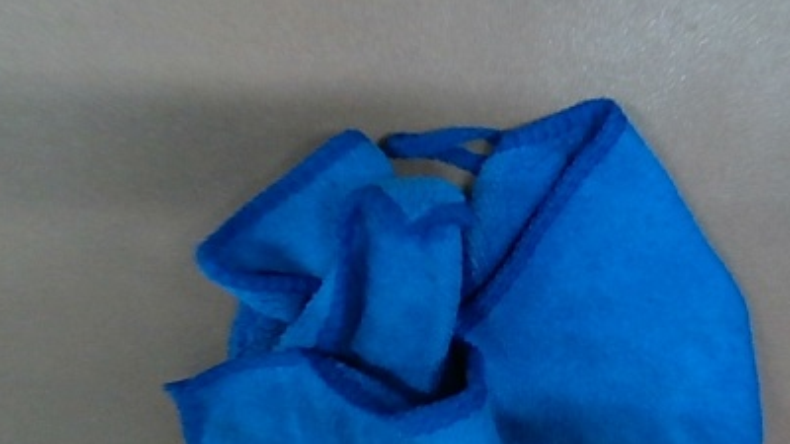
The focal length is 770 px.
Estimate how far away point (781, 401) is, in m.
0.225
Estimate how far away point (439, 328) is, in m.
0.185
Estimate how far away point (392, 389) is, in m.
0.192
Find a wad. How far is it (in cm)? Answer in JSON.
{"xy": [478, 383], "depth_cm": 17.1}
